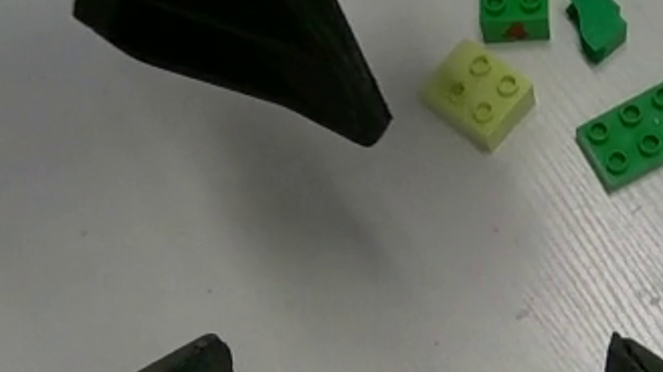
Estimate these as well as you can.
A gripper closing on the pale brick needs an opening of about 4.5 cm.
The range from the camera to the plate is 34.5 cm.
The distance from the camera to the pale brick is 35.2 cm.
